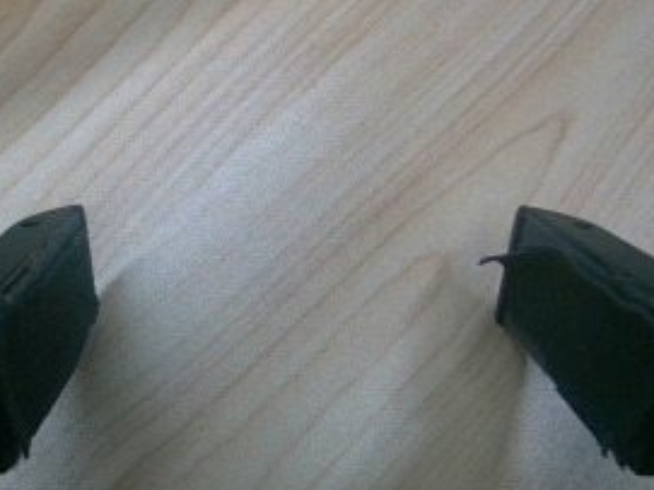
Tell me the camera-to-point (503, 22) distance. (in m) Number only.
0.141
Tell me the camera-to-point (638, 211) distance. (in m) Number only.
0.121
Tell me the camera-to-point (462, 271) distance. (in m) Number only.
0.110
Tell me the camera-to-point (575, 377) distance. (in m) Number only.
0.073
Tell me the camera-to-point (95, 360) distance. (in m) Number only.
0.093
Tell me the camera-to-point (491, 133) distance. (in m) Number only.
0.125
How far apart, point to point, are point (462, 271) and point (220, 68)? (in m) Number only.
0.073
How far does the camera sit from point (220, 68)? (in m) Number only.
0.125
